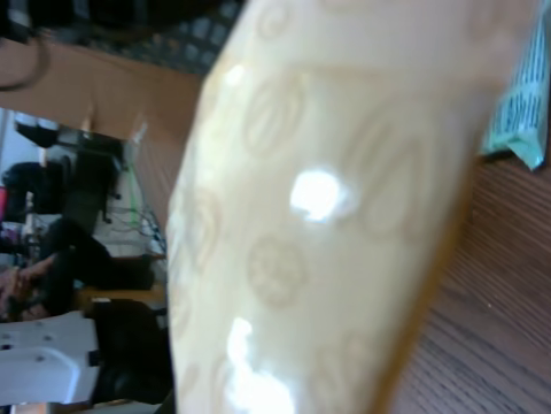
Input: Let me know the depth of the spot at pixel (419, 374). (in meters)
Output: About 0.074 meters
Input: Which is closest to the camera between the spot at pixel (44, 71) and the spot at pixel (496, 271)?
Output: The spot at pixel (496, 271)
Input: Roughly how far is the spot at pixel (496, 271) from the spot at pixel (150, 159) in the actual scene (meters)?
Output: About 0.653 meters
Input: How far apart, point to point, are the spot at pixel (131, 70) and the spot at pixel (44, 71) (meters)?
Output: About 0.160 meters
Input: Work out how far the spot at pixel (131, 70) is from the camera's viewpoint. (in meters)
Output: About 0.740 meters
Input: I need the actual distance from the spot at pixel (419, 374) to the spot at pixel (168, 184), not the on-screen one. (in meters)
Output: About 0.626 meters
